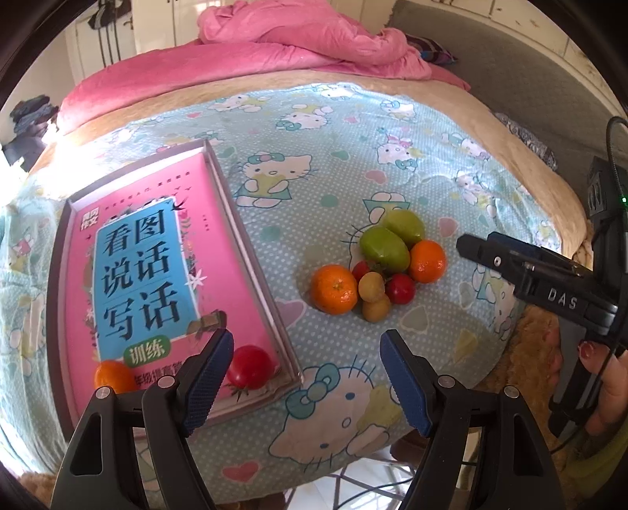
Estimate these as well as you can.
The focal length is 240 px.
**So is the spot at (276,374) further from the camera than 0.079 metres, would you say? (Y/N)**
Y

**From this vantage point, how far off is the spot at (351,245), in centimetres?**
about 24.6 centimetres

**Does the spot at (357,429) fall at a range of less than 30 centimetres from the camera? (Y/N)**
Y

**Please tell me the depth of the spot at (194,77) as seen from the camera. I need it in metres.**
about 0.460 metres

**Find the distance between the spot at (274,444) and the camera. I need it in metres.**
about 0.148 metres

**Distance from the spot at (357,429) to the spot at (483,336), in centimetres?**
about 16.1 centimetres

